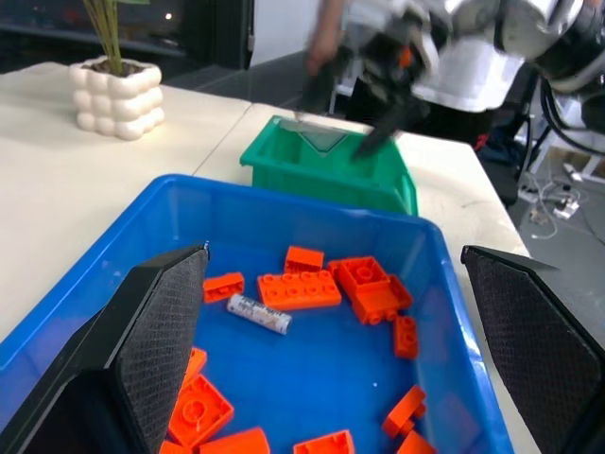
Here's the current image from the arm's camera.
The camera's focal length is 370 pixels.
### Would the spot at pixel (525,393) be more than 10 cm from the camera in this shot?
no

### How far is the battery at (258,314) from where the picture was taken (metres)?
0.265 m

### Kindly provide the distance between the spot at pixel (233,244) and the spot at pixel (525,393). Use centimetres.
28.0 cm

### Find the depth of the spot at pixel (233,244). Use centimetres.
33.2 cm

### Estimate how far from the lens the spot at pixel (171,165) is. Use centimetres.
47.2 cm

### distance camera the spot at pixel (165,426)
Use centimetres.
7.2 cm

